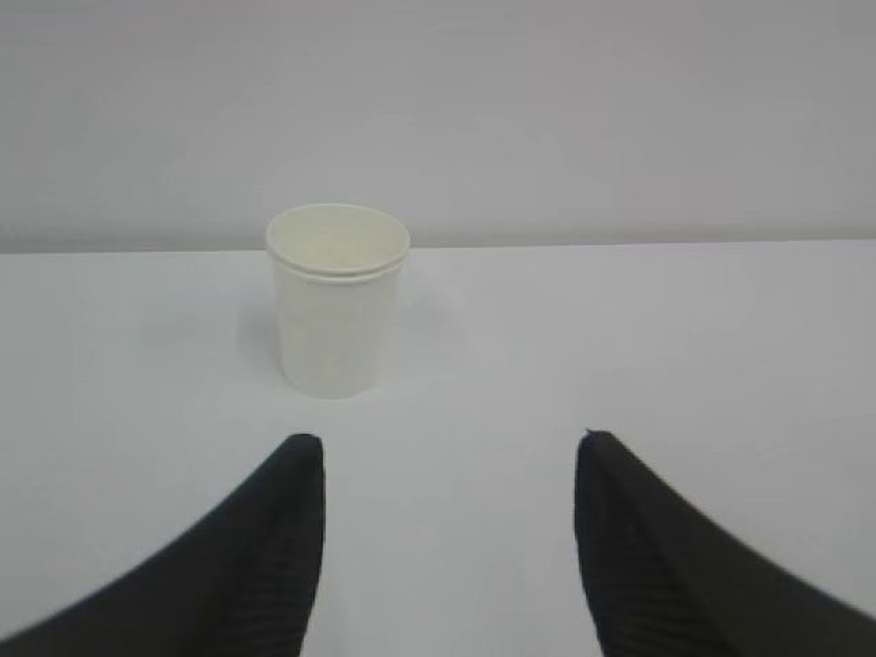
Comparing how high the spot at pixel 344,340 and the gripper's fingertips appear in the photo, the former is higher.
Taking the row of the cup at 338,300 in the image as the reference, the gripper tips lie below it.
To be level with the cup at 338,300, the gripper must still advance 19.5 cm.
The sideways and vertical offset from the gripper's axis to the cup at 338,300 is 5.0 cm to the left and 3.8 cm down.
